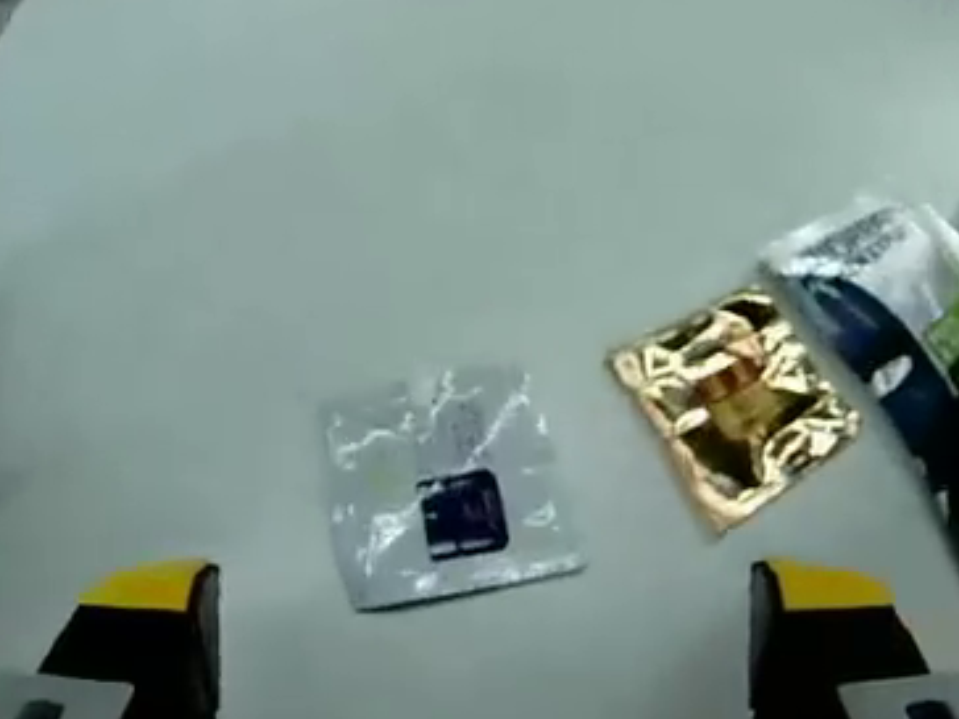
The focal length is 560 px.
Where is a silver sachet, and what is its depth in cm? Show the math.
Location: (446, 491)
Edges: (330, 512), (551, 461)
Apparent size = √((551 - 330)² + (512 - 461)²) = 227 px
Physical size ≈ 6.4 cm
Distance from the camera = focal length × physical size / apparent size = 560 × 6.4 / 227 = 15.8 cm
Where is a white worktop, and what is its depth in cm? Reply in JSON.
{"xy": [422, 82], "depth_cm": 24.9}
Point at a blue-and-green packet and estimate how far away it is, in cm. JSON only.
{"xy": [949, 377], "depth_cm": 15.5}
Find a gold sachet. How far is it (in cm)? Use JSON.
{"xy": [733, 404], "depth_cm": 15.9}
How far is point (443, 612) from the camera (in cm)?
13.1
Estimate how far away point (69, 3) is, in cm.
38.9
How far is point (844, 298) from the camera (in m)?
0.175
